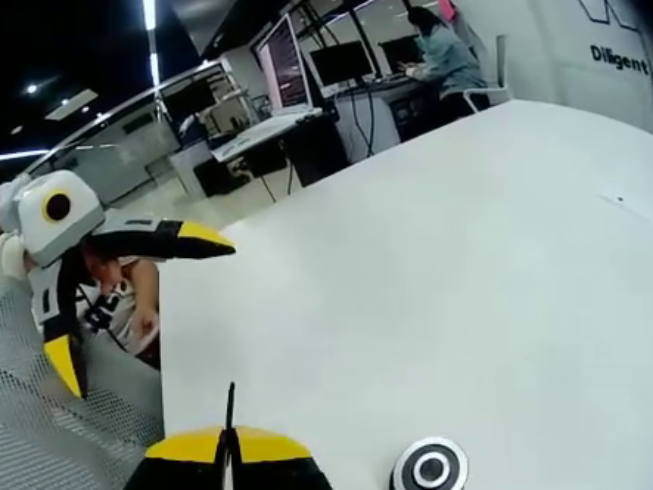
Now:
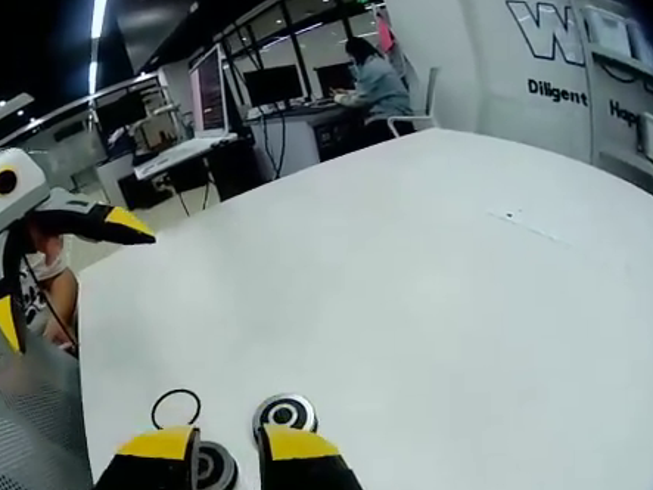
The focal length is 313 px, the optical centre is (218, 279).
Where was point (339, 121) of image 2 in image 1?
[414, 96]
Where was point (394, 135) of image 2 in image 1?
[472, 109]
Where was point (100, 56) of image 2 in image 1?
[160, 47]
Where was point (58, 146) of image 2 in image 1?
[128, 139]
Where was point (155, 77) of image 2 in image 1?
[218, 64]
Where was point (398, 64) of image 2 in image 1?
[463, 33]
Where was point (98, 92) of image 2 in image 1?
[162, 83]
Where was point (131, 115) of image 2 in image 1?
[200, 102]
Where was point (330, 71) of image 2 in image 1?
[396, 46]
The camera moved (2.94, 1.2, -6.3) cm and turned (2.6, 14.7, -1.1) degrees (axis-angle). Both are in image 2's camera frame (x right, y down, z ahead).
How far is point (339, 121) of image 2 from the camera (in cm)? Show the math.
In image 1: (414, 96)
Lens distortion: too large to triangulate
Estimated depth ≈ 184.3 cm
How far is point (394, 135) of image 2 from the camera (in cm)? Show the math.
In image 1: (472, 109)
Lens distortion: too large to triangulate
Estimated depth ≈ 154.9 cm
